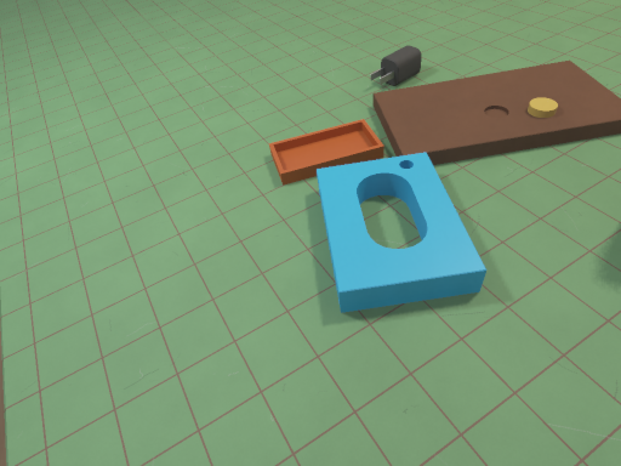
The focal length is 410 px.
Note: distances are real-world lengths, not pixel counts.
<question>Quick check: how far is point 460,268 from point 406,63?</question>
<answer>9.8 in</answer>
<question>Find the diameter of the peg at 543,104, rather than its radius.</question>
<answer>0.8 in</answer>
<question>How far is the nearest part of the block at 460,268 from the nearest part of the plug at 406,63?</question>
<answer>5.0 in</answer>
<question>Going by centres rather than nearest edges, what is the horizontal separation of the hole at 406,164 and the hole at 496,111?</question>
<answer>4.2 in</answer>
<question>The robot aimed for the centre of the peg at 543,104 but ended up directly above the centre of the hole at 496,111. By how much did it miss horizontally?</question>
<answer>1.3 in</answer>
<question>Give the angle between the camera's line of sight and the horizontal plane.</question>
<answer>46°</answer>
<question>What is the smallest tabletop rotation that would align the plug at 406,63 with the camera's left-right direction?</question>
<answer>39°</answer>
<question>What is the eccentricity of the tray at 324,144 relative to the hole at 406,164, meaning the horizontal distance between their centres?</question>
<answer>2.9 in</answer>
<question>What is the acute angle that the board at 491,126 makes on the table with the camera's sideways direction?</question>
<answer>7°</answer>
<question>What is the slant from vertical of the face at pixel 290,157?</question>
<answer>90°</answer>
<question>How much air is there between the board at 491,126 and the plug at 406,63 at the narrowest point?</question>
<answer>0.8 in</answer>
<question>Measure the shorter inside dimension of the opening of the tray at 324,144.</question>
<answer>1.5 in</answer>
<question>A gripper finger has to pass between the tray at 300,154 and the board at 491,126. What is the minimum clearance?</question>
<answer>0.4 in</answer>
